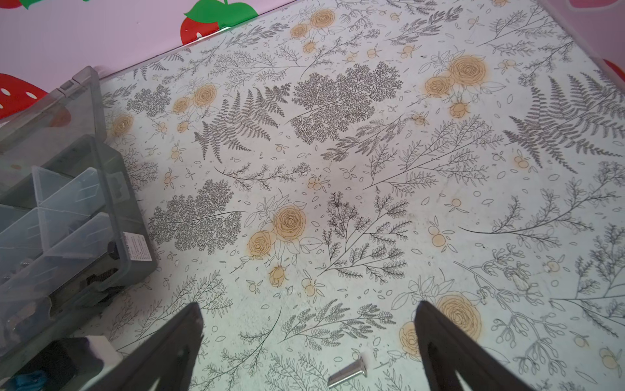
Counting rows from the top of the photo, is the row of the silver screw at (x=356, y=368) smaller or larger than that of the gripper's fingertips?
larger

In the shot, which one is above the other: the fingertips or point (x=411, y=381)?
the fingertips

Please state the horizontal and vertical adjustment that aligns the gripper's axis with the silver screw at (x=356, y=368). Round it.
right 4 centimeters; down 13 centimeters

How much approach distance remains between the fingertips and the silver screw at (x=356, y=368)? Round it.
5 centimeters

